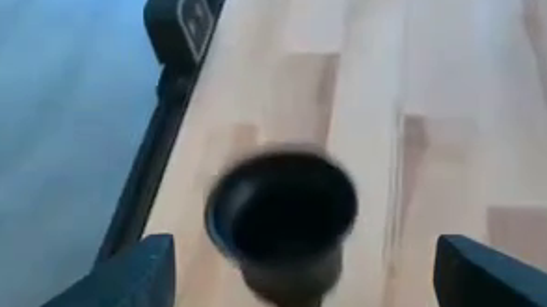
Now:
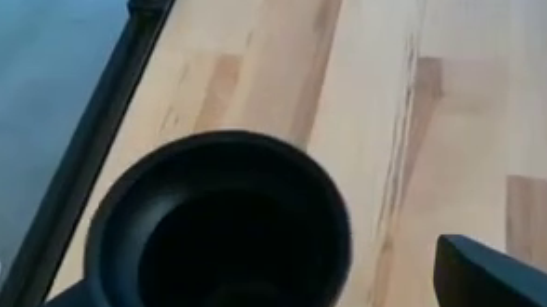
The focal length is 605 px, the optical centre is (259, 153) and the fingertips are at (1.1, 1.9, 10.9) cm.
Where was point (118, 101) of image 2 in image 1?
[153, 172]
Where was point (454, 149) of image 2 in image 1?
[442, 190]
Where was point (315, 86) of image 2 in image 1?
[320, 147]
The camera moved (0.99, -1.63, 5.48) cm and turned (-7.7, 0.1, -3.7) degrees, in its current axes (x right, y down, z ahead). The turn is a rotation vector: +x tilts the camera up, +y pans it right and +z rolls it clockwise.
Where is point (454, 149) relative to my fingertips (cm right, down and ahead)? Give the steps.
In image 1: (442, 190)
Lens distortion: small
Without the rotation = (442, 190) rotated by (7.7, -0.1, 3.7) degrees = (441, 120)
Parallax in y = 120 - 149 = -29 px
Pixels from centre = 120 - 153 = -33 px
Depth = (focal length * move down - pixels from centre * move ahead) / parallax = (605 * (-1.63) - (-33) * 5.48) / (-29) = (-986.15 - (-180.84)) / (-29) = -805.31 / (-29) = 27.8 cm
Right of the camera = (x - centre x) * depth / focal length = (454 - 259) * 27.8 / 605 = 9.0 cm
Down from the camera = (y - centre y) * depth / focal length = (149 - 153) * 27.8 / 605 = -0.2 cm
Offset = (right, down, depth) - fingertips = (9.0, -0.2, 27.8) - (1.1, 1.9, 10.9) = (7.9, -2.1, 16.9) cm
Between the fingers? no
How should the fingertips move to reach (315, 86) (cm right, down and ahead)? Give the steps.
In image 1: (320, 147)
Lens distortion: small
Without the rotation = (320, 147) rotated by (7.7, -0.1, 3.7) degrees = (322, 69)
Parallax in y = 69 - 86 = -17 px
Pixels from centre = 69 - 153 = -84 px
Depth = (focal length * move down - pixels from centre * move ahead) / parallax = (605 * (-1.63) - (-84) * 5.48) / (-17) = (-986.15 - (-460.32)) / (-17) = -525.83 / (-17) = 30.9 cm
Right of the camera = (x - centre x) * depth / focal length = (315 - 259) * 30.9 / 605 = 2.9 cm
Down from the camera = (y - centre y) * depth / focal length = (86 - 153) * 30.9 / 605 = -3.4 cm
Offset = (right, down, depth) - fingertips = (2.9, -3.4, 30.9) - (1.1, 1.9, 10.9) = (1.8, -5.3, 20.0) cm
Between the fingers? no
